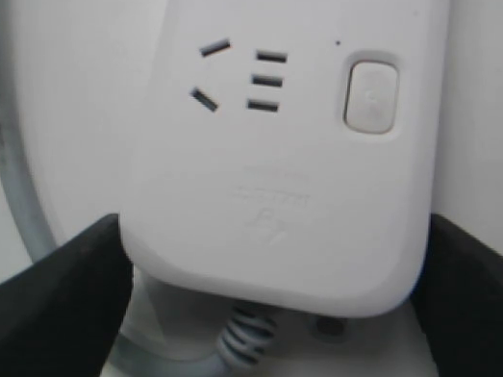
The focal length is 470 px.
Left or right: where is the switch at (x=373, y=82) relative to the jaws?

right

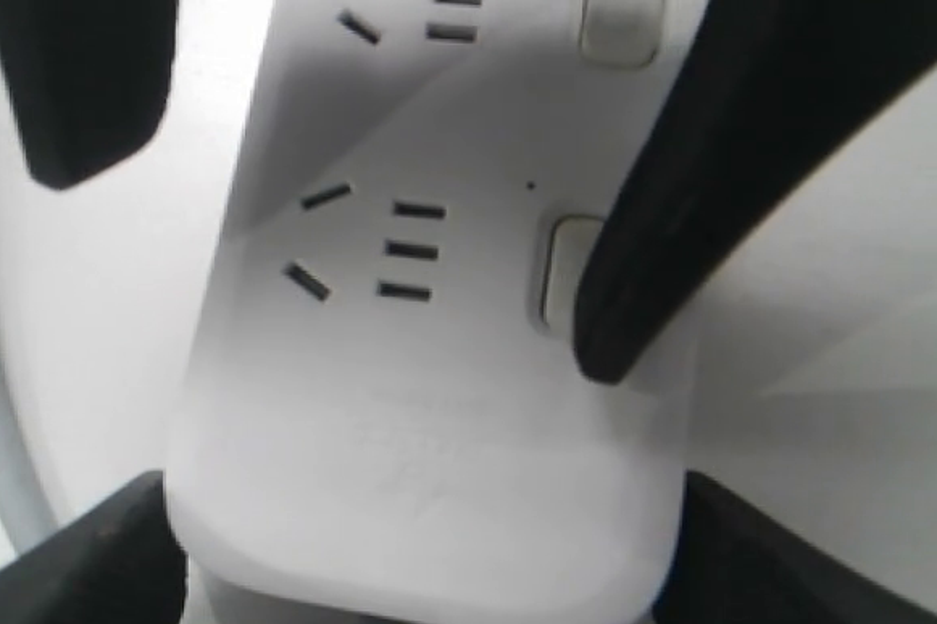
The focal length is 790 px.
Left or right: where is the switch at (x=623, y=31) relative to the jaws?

right

